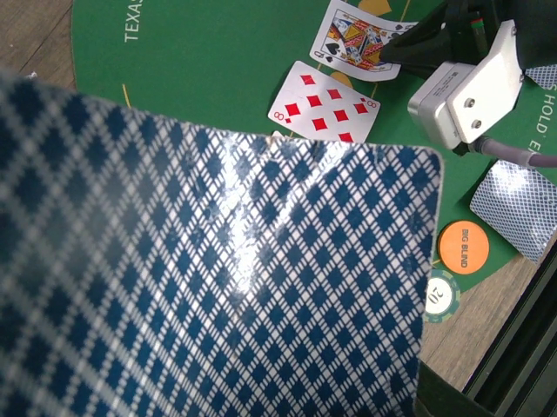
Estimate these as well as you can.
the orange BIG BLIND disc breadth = 1.9 inches
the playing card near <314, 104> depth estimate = 11.5 inches
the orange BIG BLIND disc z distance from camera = 12.1 inches
